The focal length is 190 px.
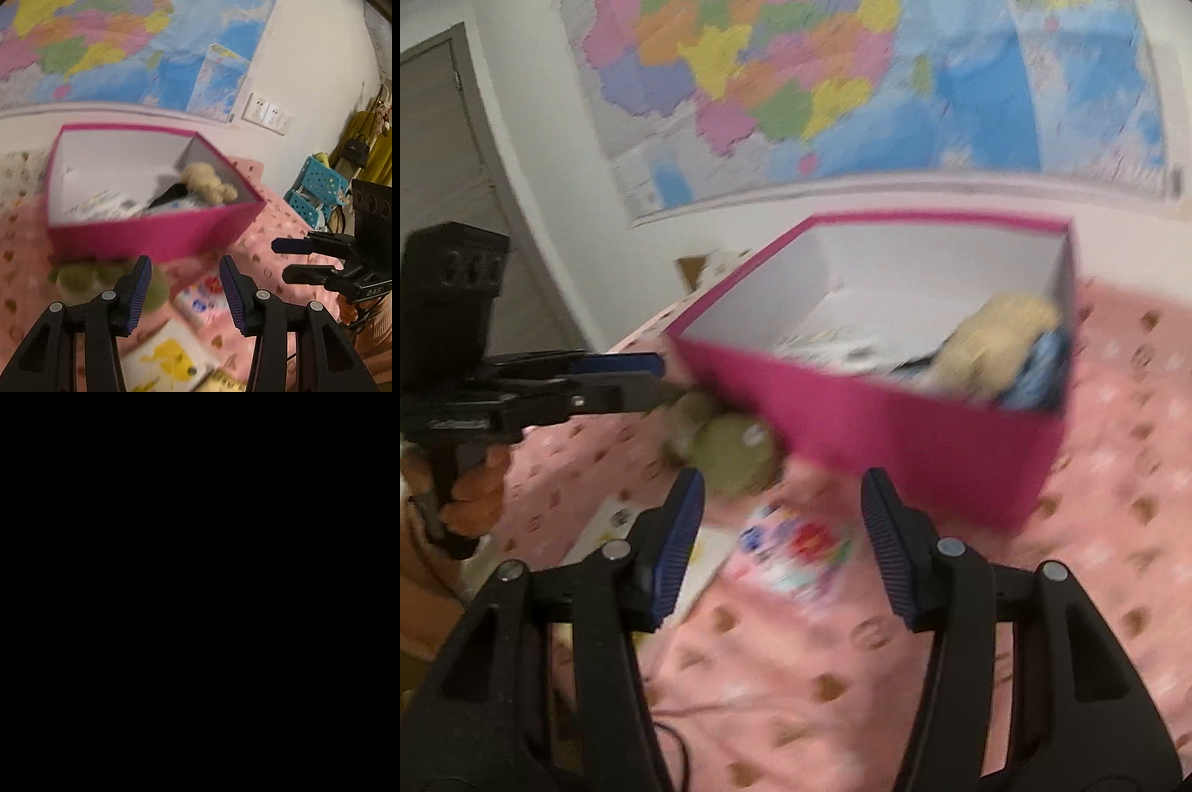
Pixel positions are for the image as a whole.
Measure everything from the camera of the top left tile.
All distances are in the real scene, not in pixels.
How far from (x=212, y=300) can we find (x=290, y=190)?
36.33 inches

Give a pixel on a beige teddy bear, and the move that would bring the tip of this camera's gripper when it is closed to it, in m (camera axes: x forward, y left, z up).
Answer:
[209, 184], offset (0.165, -0.028, 0.064)

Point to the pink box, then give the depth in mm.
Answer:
[151,238], 189 mm

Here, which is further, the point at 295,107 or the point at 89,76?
the point at 295,107

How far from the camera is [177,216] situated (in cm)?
18.5

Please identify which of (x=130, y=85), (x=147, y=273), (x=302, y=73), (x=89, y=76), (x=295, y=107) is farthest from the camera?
(x=295, y=107)

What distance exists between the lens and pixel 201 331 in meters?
0.18

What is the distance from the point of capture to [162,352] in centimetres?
14.1

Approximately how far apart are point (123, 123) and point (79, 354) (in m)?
0.40

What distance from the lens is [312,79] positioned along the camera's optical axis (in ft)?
1.65

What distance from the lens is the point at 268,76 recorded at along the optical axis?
42.7 centimetres

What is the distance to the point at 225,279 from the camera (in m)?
0.10

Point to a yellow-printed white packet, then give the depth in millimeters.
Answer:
(172, 359), 137 millimeters

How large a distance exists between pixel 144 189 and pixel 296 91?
1.977 ft

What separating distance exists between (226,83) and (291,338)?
53.8cm

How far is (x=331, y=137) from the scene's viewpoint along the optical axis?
84.6cm

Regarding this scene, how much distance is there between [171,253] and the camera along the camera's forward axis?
0.779 feet

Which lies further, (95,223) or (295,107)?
(295,107)

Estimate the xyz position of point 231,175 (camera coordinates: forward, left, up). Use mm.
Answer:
(340, -65, 39)

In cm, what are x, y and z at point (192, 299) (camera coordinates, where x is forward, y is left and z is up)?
(19.3, 0.3, -12.0)
